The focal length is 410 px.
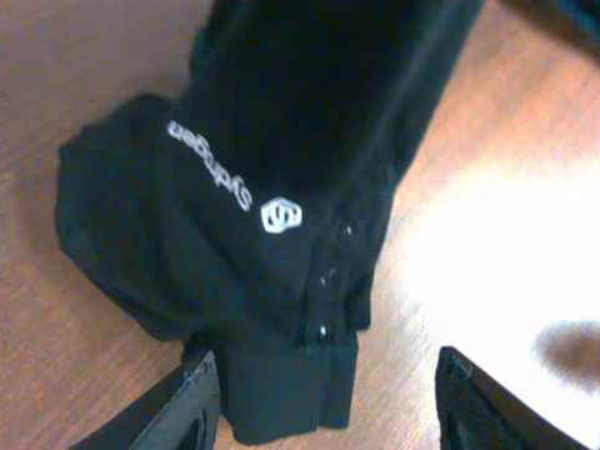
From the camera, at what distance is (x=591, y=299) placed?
376 millimetres

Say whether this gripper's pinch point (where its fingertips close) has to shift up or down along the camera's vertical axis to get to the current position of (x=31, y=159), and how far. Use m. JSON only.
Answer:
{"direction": "up", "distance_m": 0.081}

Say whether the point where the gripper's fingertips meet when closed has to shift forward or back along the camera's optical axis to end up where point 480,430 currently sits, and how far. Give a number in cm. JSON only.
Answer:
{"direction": "back", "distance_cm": 2.7}

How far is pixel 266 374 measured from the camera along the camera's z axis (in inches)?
10.78

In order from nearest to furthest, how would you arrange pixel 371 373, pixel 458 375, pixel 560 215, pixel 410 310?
pixel 458 375 → pixel 371 373 → pixel 410 310 → pixel 560 215

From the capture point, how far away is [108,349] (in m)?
0.276

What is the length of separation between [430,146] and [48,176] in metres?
0.319

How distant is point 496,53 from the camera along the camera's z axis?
0.446m

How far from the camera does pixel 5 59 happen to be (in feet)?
1.044

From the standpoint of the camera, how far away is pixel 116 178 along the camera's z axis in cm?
27.8

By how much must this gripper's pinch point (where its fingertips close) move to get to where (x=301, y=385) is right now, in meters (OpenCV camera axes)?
(-0.004, 0.078, 0.187)

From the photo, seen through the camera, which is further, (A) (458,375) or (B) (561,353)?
(B) (561,353)

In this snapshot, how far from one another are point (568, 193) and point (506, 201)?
84mm

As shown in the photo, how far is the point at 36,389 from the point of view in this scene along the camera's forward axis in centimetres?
26.1

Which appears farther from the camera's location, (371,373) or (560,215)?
(560,215)

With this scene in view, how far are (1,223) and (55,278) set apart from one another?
5.2 centimetres

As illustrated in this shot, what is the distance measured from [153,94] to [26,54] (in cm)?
9.4

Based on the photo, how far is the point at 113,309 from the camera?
0.284 m

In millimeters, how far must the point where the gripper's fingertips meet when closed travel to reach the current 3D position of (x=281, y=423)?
212

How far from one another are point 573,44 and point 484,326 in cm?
39.2

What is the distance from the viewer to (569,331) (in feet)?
1.180

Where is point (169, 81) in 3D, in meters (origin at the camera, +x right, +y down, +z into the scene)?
(-0.107, -0.118, 0.343)

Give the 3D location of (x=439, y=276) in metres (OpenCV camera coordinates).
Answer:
(0.122, 0.045, 0.346)

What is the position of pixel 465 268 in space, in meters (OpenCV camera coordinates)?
(0.149, 0.039, 0.354)

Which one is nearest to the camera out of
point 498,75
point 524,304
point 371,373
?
point 371,373

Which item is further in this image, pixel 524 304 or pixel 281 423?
pixel 524 304

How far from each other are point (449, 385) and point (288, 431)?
23.0cm
